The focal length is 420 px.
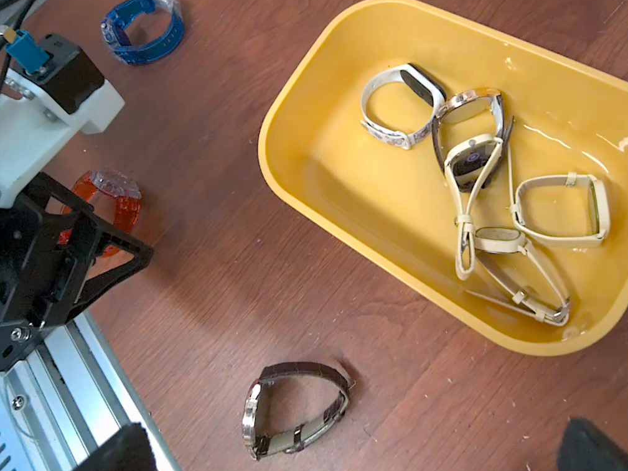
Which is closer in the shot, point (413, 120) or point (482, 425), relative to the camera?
point (482, 425)

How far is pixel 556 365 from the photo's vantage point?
25.8 cm

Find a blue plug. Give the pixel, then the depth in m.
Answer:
(27, 51), 0.237 m

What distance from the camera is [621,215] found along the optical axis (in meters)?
0.256

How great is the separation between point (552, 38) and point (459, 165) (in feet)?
0.443

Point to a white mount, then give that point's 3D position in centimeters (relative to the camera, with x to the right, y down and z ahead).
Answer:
(51, 126), at (-14.6, -5.8, 25.1)

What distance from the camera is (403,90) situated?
33.4 centimetres

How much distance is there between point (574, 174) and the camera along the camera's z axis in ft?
0.880

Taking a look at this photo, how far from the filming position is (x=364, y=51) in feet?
1.070

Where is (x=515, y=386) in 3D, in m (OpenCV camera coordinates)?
(0.131, 0.090, 0.263)

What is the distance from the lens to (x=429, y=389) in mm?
279

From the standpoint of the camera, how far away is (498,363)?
0.269m

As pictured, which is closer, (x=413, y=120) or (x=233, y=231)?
(x=413, y=120)

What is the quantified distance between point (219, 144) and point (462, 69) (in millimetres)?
213

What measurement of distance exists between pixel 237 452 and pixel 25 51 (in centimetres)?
26.4

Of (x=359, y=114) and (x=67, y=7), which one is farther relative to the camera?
(x=67, y=7)

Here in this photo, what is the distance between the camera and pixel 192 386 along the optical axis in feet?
1.088

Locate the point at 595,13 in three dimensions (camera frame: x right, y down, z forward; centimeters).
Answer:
(22.5, -16.5, 30.1)

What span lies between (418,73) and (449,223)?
114 mm
